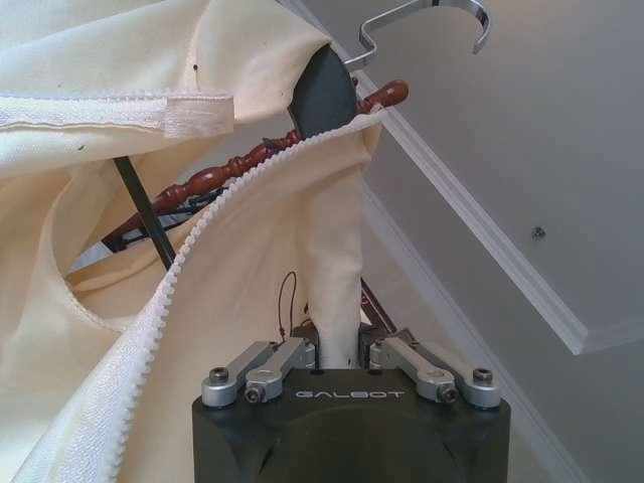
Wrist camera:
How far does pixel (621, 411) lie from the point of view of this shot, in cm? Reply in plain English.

In this image, the depth of pixel (621, 411) is roughly 236 cm.

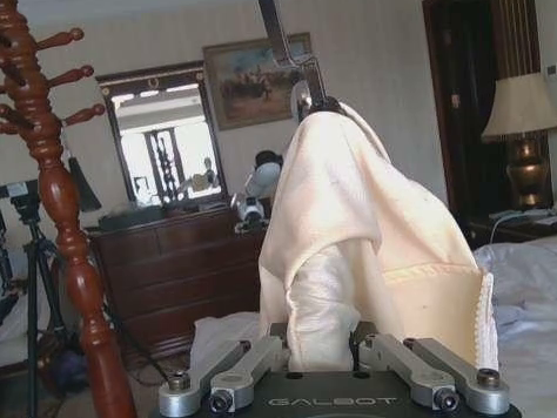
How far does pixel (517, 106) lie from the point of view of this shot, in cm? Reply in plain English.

In this image, the depth of pixel (517, 106) is roughly 240 cm.

